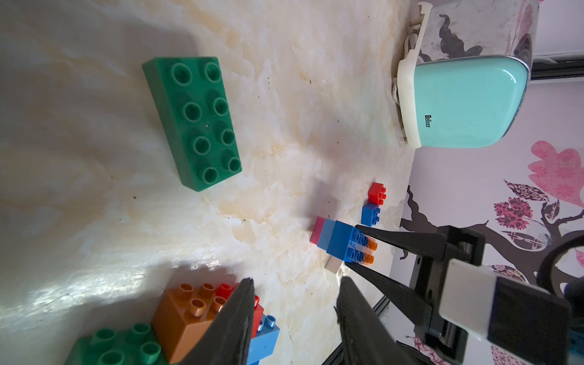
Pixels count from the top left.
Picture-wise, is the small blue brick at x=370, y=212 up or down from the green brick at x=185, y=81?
down
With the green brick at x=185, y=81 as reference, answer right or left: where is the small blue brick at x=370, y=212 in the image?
right
